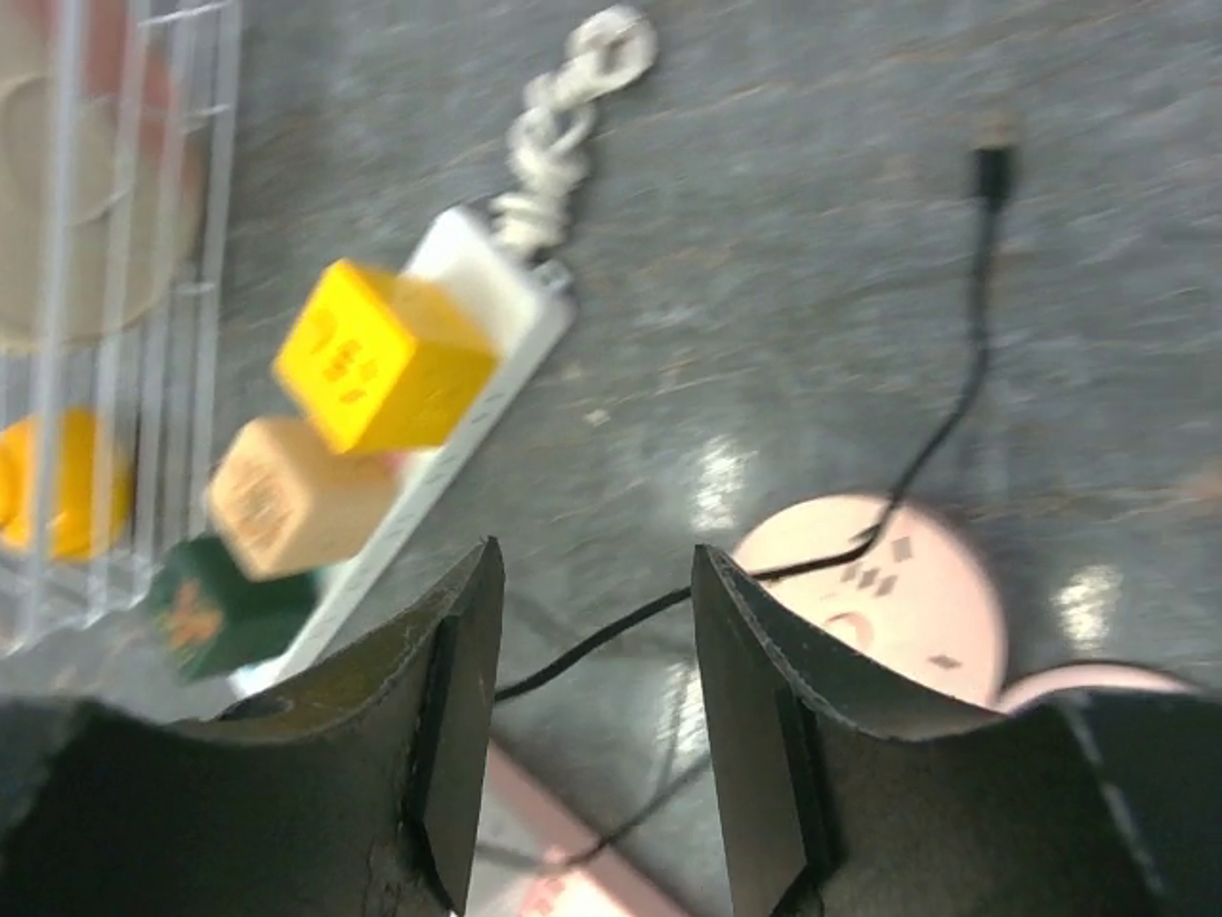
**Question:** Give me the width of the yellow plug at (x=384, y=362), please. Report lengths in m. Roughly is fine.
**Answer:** 0.08 m

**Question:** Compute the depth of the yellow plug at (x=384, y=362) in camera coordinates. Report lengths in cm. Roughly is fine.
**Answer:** 29 cm

